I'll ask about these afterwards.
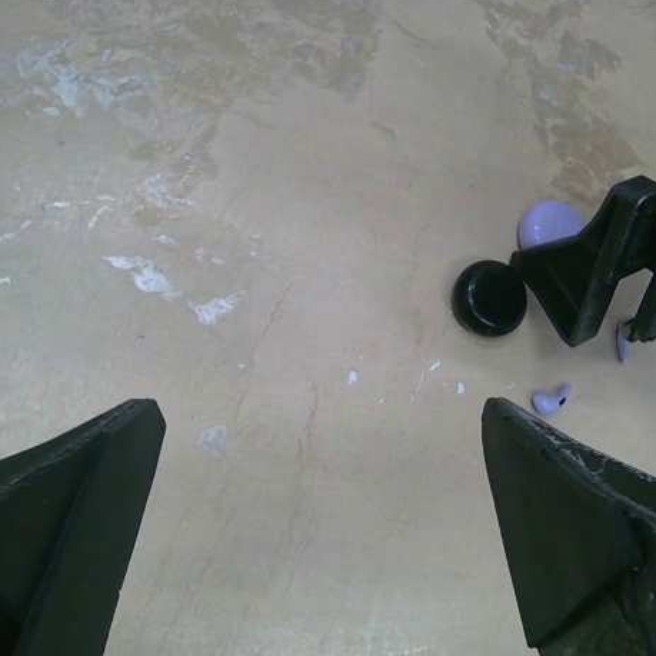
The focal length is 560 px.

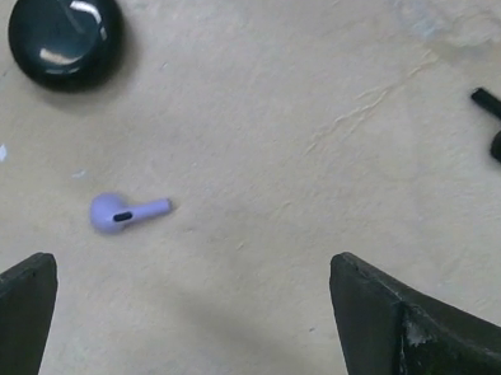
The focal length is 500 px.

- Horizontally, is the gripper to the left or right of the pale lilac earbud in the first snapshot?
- Left.
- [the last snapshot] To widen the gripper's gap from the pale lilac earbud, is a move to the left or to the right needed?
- Right.
